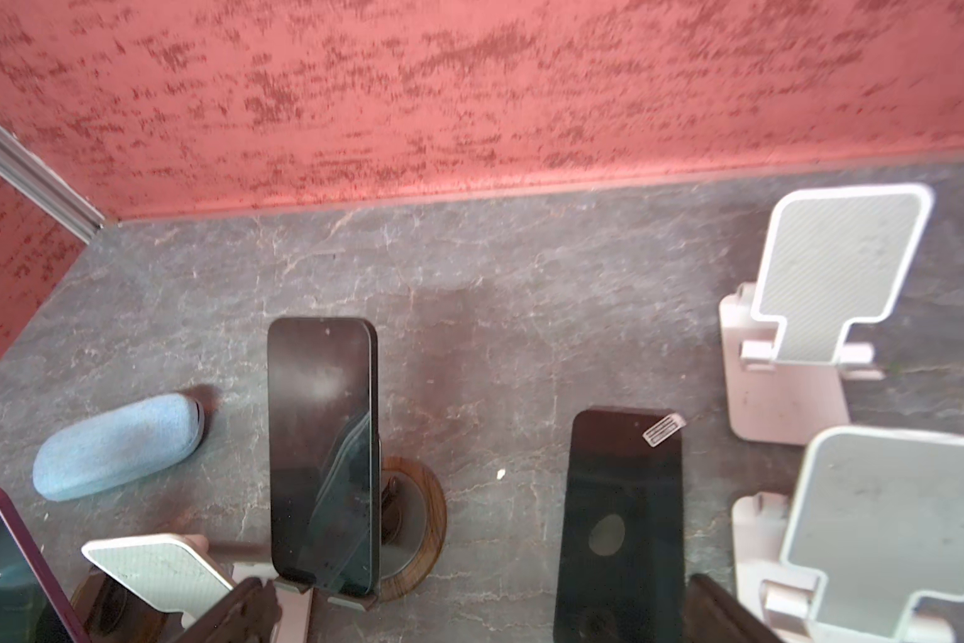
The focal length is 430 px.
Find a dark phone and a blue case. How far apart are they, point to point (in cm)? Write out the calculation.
Dark phone: pixel (620, 592), depth ≈ 25.3 cm
Blue case: pixel (133, 440), depth ≈ 37.3 cm
Offset across the image ≈ 38.9 cm
Depth offset = 37.3 - 25.3 = 12.0 cm
Distance = √(offset across the image² + depth offset²) = √(38.9² + 12.0²) = 40.7 cm
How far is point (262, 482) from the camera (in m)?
0.356
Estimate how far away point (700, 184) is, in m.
0.396
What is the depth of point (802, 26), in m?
0.317
